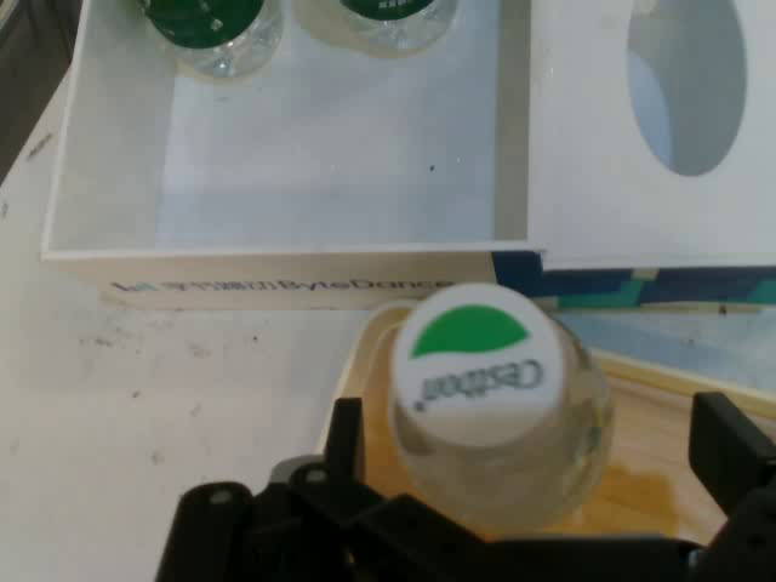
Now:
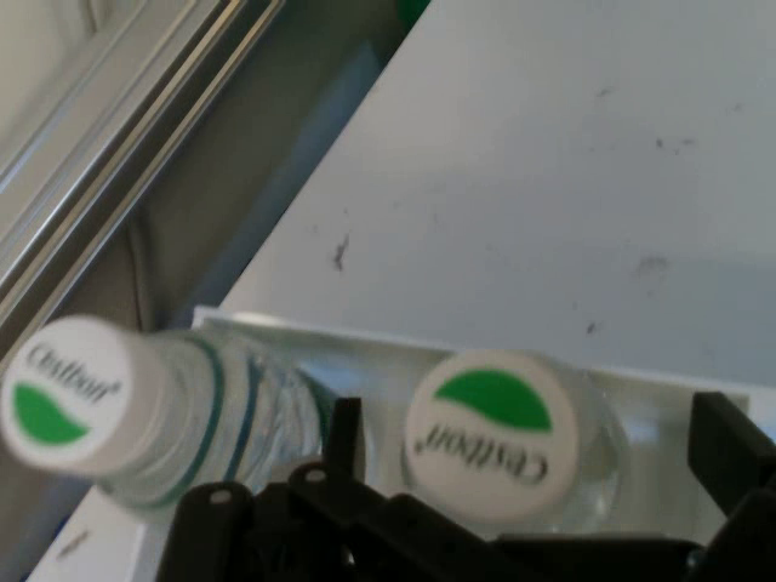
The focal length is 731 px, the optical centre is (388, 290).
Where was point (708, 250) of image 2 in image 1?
out of view
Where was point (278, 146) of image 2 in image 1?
out of view
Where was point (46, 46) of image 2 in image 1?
out of view
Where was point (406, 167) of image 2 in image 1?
out of view
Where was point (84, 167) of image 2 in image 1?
out of view
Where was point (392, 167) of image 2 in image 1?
out of view
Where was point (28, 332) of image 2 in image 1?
out of view
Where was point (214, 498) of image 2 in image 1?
on the gripper
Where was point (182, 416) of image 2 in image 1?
out of view
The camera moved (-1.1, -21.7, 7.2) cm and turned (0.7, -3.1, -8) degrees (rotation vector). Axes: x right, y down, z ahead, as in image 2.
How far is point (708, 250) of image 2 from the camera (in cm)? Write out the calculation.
Same point in image 1: out of view, so can't triangulate
Depth ≈ 32.3 cm
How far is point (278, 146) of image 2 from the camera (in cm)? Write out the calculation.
Same point in image 1: out of view, so can't triangulate
Depth ≈ 70.5 cm
